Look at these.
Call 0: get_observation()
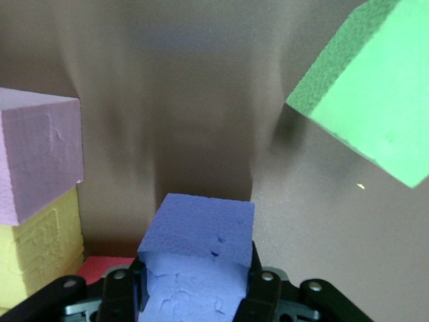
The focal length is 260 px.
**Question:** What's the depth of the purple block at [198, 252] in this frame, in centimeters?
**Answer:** 12.5

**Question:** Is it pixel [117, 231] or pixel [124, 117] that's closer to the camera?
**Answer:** pixel [124, 117]

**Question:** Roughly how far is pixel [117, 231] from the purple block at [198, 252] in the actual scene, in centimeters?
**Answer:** 10.5

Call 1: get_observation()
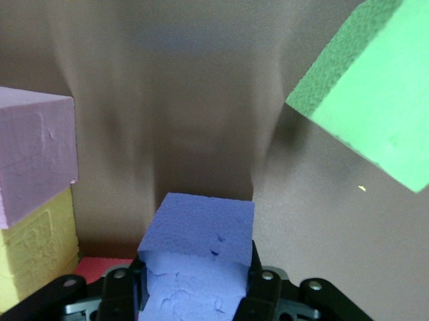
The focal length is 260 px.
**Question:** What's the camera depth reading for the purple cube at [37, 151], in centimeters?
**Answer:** 13.9

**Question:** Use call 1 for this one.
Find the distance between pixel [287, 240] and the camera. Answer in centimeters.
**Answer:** 18.9

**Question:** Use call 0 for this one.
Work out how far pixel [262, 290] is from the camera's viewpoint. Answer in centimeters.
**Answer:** 10.5

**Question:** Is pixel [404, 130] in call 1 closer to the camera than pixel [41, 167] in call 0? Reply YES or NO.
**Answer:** YES

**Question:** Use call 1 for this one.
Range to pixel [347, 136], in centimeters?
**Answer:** 10.1

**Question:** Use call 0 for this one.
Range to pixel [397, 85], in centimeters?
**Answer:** 9.8

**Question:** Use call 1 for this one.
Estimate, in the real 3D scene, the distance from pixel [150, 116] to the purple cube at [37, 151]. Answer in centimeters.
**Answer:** 6.5

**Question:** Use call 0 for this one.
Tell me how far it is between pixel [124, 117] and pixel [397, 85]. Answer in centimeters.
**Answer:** 15.0

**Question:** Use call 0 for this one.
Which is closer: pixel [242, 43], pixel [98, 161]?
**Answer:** pixel [242, 43]

